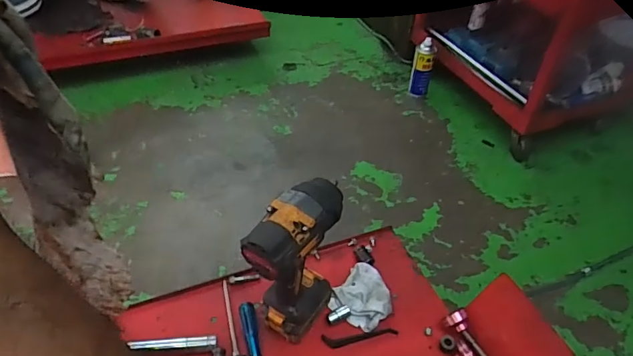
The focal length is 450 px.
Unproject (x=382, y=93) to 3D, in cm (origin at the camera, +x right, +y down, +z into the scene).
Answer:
(22.8, -29.0, 154.4)

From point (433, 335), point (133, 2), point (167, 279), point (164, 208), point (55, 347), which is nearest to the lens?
point (55, 347)

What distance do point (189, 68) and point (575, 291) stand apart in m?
1.366

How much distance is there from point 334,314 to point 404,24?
1.331 metres

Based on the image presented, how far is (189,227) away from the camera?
3.592ft

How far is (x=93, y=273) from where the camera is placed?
27.9 cm

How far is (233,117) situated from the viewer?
1.421 meters

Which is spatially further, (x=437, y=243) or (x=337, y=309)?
(x=437, y=243)

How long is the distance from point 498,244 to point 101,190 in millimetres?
990

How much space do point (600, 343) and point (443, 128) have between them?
0.699 metres

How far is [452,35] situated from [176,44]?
0.919 metres

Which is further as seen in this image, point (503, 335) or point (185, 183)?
point (185, 183)

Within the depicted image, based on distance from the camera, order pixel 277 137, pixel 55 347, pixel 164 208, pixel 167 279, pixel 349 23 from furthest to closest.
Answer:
pixel 349 23 > pixel 277 137 > pixel 164 208 > pixel 167 279 > pixel 55 347

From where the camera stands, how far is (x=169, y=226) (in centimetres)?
109.9

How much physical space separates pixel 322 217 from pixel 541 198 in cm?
87.0

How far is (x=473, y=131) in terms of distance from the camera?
1.389m

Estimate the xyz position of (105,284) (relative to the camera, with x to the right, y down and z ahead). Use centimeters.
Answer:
(-13.3, 6.7, 28.3)

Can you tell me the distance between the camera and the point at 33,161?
238 millimetres

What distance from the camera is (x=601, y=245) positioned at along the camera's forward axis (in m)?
1.080

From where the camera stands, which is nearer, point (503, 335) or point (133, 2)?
point (503, 335)

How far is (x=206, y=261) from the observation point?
1025mm

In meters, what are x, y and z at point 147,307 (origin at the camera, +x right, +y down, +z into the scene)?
(-0.283, 0.218, 0.756)

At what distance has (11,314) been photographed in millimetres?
156
